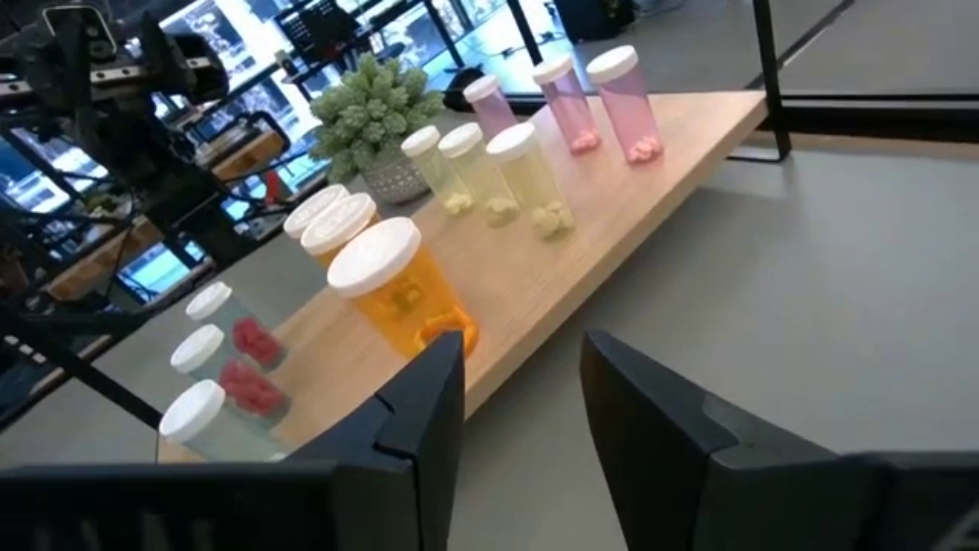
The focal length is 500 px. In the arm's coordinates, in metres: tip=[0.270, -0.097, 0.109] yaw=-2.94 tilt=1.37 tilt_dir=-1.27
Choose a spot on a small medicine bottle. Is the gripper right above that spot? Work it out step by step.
Small medicine bottle: at (386, 274)
Where the gripper would land: below the picture
Error right in the picture ≈ -0.062 m
Error up in the picture ≈ 0.088 m
Picture right, in the arm's axes = (cos(yaw), sin(yaw)) = (cos(-2.94), sin(-2.94)) = (-0.980, -0.200)
Picture up, in the arm's axes = (-sin(yaw), cos(yaw)) = (0.200, -0.980)
Move = error right × picture right + error up × picture up = -0.062 × (-0.980, -0.200) + 0.088 × (0.200, -0.980) = (0.078, -0.074) m
Goal = tip + move = (0.270, -0.097) + (0.078, -0.074) = (0.348, -0.171) m
Length of the move = √(0.078² + (-0.074)²) = 0.108 m
Lined up (within 0.02 m)? 0.108 ≥ 0.02, so no
